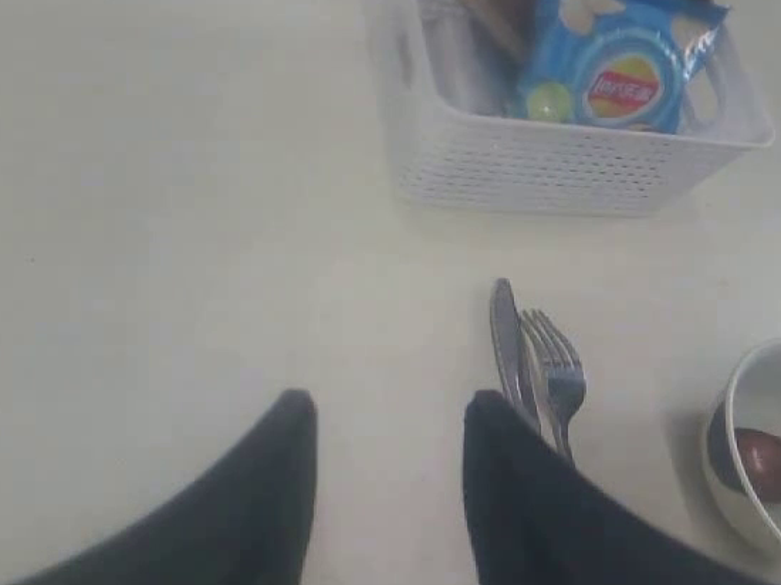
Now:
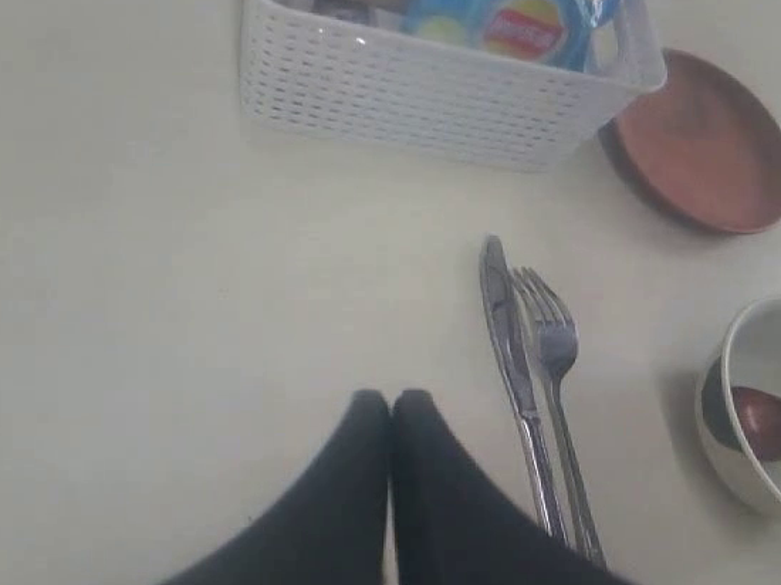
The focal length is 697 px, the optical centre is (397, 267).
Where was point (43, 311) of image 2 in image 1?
[79, 348]
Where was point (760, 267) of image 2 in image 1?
[769, 310]
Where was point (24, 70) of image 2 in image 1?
[67, 121]
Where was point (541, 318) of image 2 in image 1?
[549, 360]
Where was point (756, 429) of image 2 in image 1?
[760, 470]
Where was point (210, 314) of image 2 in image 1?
[234, 352]
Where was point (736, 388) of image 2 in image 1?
[740, 429]
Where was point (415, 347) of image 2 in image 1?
[428, 385]
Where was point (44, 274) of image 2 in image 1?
[82, 313]
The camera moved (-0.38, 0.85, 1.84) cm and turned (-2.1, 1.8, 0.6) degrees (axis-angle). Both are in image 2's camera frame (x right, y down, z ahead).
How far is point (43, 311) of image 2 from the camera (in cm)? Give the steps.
Same point in image 1: (79, 348)
Lens distortion: small
With the camera's turn undone = (79, 348) rotated by (2.1, -1.8, -0.6) degrees = (54, 327)
Shift in y = 327 - 311 = 16 px
Pixels from centre = 327 - 267 = 60 px
Depth = (focal length × move down - pixels from centre × move ahead) / shift = (697 × 0.85 - 60 × 1.84) / 16 = (592.45 - 110.4) / 16 = 482.05 / 16 = 30.1 cm
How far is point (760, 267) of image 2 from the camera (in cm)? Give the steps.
Same point in image 1: (769, 310)
Lens distortion: small
With the camera's turn undone = (769, 310) rotated by (2.1, -1.8, -0.6) degrees = (741, 280)
Shift in x = 741 - 760 = -19 px
Pixels from centre = 741 - 397 = 344 px
Depth = (focal length × move right - pixels from centre × move ahead) / shift = (697 × (-0.38) - 344 × 1.84) / (-19) = (-264.86 - 632.96) / (-19) = -897.82 / (-19) = 47.3 cm
